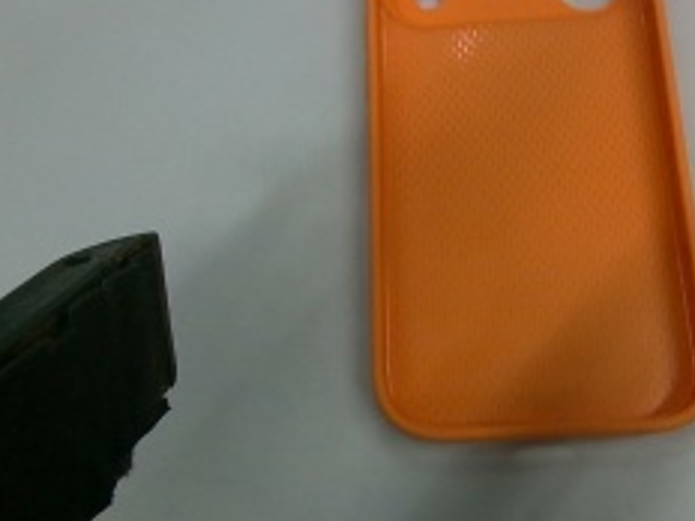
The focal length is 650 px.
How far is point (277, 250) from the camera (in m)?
0.164
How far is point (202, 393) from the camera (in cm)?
15.5
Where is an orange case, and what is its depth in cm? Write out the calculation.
Pixel: (543, 324)
Edges: (373, 159), (684, 155)
Apparent size = sqrt((684 - 373)**2 + (159 - 155)**2) = 311 px
Real size ~ 7.7 cm
Depth = focal length * real size / apparent size = 650 * 7.7 / 311 = 16.1 cm
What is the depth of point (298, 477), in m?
0.148
